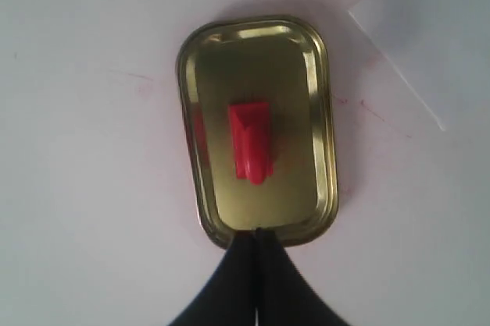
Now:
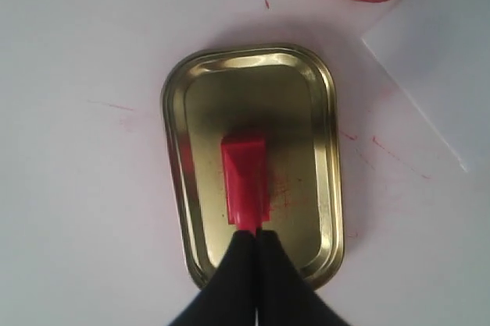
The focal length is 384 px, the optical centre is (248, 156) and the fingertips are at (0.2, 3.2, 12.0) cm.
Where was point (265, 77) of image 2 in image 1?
[266, 48]
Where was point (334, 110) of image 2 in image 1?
[326, 76]
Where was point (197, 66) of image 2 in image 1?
[207, 37]
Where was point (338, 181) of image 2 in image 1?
[332, 142]
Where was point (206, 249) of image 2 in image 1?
[216, 206]
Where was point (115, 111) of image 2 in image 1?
[133, 81]
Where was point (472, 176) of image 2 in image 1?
[449, 135]
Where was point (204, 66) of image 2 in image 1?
[214, 37]
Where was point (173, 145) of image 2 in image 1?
[187, 109]
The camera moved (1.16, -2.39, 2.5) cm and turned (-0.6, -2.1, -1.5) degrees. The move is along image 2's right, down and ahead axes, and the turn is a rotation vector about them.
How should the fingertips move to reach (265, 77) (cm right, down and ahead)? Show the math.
Same point in image 1: (266, 48)
Lens distortion: small
Corrected for the turn = (266, 48) rotated by (0.6, 2.1, 1.5) degrees = (283, 44)
Disparity in y = 44 - 77 = -33 px
Pixels from centre = 44 - 156 = -112 px
Depth = (focal length · move down - pixels from centre · move ahead) / disparity = (384 · (-2.39) - (-112) · 2.5) / (-33) = (-917.76 - (-280)) / (-33) = -637.76 / (-33) = 19.3 cm
Right of the camera = (x - centre x) · depth / focal length = (265 - 248) · 19.3 / 384 = 0.9 cm
Down from the camera = (y - centre y) · depth / focal length = (77 - 156) · 19.3 / 384 = -4.0 cm
From the fingertips = (right, down, depth) - fingertips = (0.9, -4.0, 19.3) - (0.2, 3.2, 12.0) = (0.7, -7.2, 7.3) cm
If I closed now, would that point be between the fingertips? no
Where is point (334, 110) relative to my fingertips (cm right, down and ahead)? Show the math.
Same point in image 1: (326, 76)
Lens distortion: small
Corrected for the turn = (326, 76) rotated by (0.6, 2.1, 1.5) degrees = (343, 73)
Disparity in y = 73 - 110 = -37 px
Pixels from centre = 73 - 156 = -83 px
Depth = (focal length · move down - pixels from centre · move ahead) / disparity = (384 · (-2.39) - (-83) · 2.5) / (-37) = (-917.76 - (-207.5)) / (-37) = -710.26 / (-37) = 19.2 cm
Right of the camera = (x - centre x) · depth / focal length = (334 - 248) · 19.2 / 384 = 4.3 cm
Down from the camera = (y - centre y) · depth / focal length = (110 - 156) · 19.2 / 384 = -2.3 cm
From the fingertips = (right, down, depth) - fingertips = (4.3, -2.3, 19.2) - (0.2, 3.2, 12.0) = (4.1, -5.5, 7.2) cm
If I closed now, would that point be between the fingertips? no
